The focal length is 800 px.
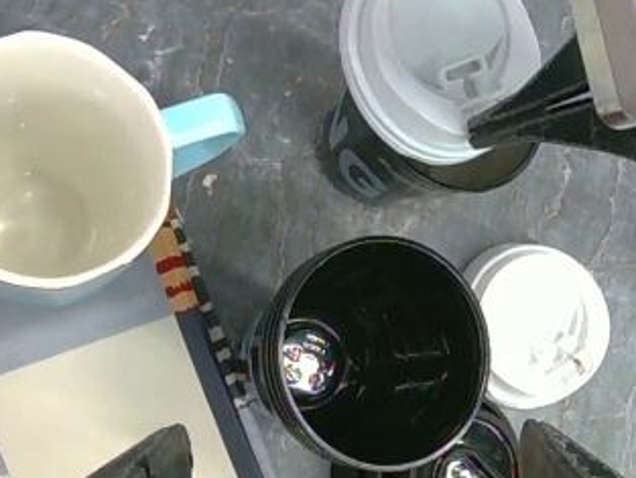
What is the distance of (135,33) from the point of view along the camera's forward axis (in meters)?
0.41

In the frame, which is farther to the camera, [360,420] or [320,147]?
[320,147]

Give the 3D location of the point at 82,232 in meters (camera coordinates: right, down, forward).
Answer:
(-0.103, -0.002, 0.358)

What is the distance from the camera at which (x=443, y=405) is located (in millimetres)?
316

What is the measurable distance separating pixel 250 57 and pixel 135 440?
200 mm

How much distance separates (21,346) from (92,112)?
0.404ft

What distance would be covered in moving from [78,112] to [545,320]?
26.4 centimetres

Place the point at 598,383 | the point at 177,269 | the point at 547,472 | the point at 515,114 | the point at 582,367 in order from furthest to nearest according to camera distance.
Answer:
the point at 598,383 → the point at 582,367 → the point at 177,269 → the point at 515,114 → the point at 547,472

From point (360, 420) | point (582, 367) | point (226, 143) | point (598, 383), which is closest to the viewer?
point (226, 143)

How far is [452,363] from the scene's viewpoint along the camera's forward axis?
12.80 inches

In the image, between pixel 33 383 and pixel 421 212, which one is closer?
pixel 33 383

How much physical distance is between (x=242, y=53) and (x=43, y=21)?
0.10 metres

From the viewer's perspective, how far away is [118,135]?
0.29 metres

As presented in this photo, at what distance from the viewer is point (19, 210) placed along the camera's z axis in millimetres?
359

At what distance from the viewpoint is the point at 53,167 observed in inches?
13.34

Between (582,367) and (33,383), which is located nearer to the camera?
(33,383)

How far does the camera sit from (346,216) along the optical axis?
425 millimetres

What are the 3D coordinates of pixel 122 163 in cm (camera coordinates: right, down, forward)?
(-7.0, -2.6, 29.9)

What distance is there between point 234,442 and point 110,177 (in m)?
0.14

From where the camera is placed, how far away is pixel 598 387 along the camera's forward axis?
46.1 centimetres

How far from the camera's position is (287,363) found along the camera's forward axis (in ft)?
1.24

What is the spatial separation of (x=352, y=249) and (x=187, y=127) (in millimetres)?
74

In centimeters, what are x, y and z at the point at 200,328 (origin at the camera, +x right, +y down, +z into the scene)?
(-5.5, 4.3, 37.7)
